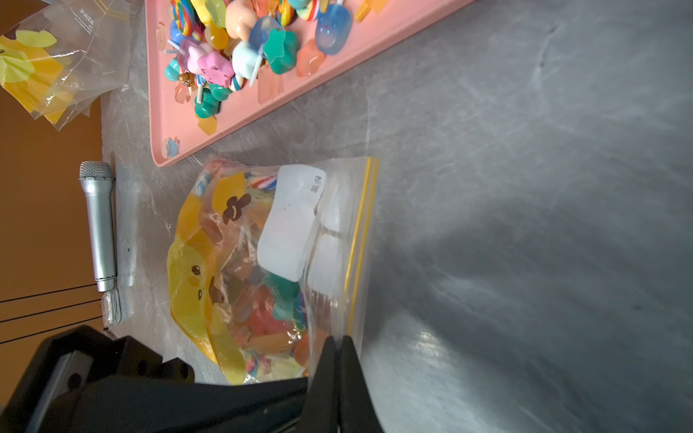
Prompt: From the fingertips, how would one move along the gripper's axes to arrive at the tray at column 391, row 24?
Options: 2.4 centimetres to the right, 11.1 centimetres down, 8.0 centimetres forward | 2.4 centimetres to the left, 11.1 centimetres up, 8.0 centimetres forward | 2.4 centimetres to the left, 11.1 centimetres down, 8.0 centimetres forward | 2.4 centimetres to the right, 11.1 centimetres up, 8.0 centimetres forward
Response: 2.4 centimetres to the right, 11.1 centimetres up, 8.0 centimetres forward

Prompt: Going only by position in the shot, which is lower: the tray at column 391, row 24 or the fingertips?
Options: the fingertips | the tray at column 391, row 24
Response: the fingertips

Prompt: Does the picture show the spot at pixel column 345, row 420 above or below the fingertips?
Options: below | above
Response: below

